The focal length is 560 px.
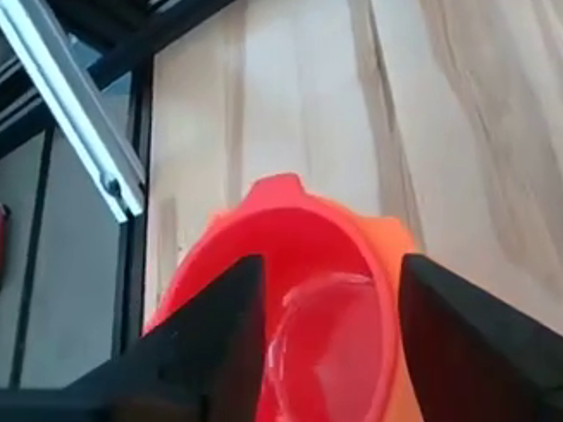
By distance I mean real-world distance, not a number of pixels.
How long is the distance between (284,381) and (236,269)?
10.1 cm

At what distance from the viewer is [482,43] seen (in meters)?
0.20

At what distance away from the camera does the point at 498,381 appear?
0.07m

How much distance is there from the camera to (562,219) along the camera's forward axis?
0.17 meters

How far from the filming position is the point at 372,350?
17.3 centimetres

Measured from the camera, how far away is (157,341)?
0.234ft

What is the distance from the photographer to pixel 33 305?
1.80m

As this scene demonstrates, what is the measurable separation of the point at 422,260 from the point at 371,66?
148mm

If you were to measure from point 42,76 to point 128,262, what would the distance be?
0.343ft

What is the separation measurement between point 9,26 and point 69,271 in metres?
1.57

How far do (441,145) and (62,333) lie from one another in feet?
5.42

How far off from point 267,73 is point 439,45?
9.0cm

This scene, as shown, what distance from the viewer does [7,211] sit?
213.5 cm

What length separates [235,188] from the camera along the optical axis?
25.8cm

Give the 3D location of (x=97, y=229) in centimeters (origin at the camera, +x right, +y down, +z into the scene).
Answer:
(-56.5, 5.6, 171.9)

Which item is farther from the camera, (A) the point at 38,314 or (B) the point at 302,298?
(A) the point at 38,314

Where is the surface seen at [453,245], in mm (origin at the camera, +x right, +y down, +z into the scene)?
(57, 11, 184)

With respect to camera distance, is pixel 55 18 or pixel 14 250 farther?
pixel 14 250

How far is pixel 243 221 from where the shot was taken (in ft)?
0.55

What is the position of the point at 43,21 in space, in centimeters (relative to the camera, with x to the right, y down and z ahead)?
(-12.1, -9.7, 28.0)

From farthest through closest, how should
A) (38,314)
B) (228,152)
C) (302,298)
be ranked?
(38,314) > (228,152) > (302,298)

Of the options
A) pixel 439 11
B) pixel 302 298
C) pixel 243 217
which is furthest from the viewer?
pixel 439 11

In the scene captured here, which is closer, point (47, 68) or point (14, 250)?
point (47, 68)
